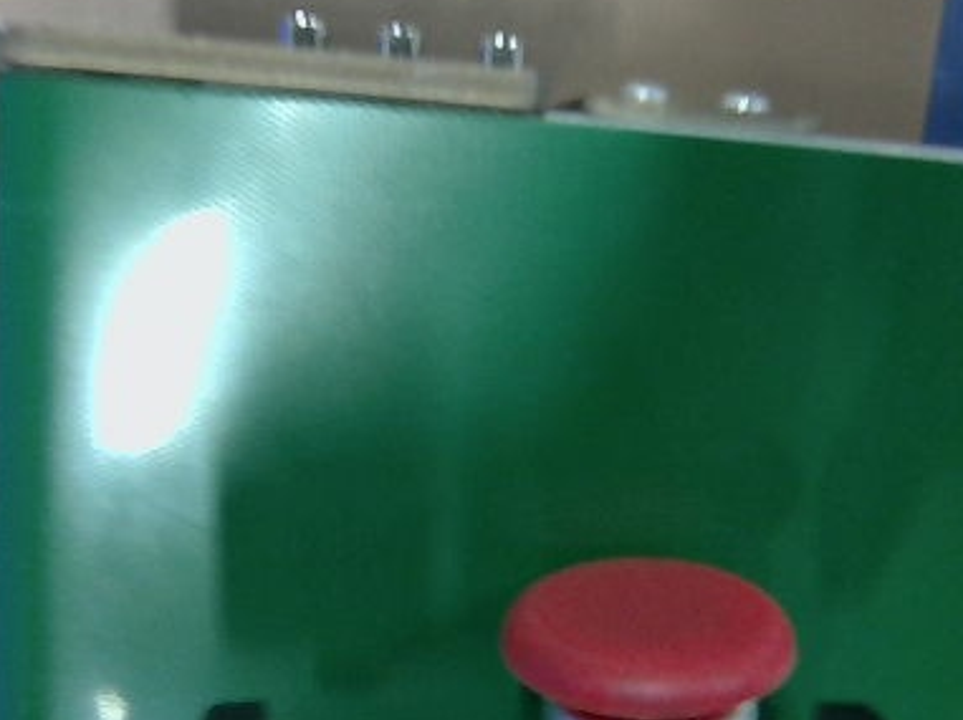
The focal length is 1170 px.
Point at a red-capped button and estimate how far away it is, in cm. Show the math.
Location: (623, 640)
Endpoints: (504, 642), (794, 642)
Span in pixels = 794 - 504 = 290 px
Physical span ≈ 4.1 cm
Depth = focal length × physical span / span in pixels = 1170 × 4.1 / 290 = 16.5 cm
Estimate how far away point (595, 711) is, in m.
0.160
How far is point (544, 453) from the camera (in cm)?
17.6
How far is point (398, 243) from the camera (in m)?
0.170
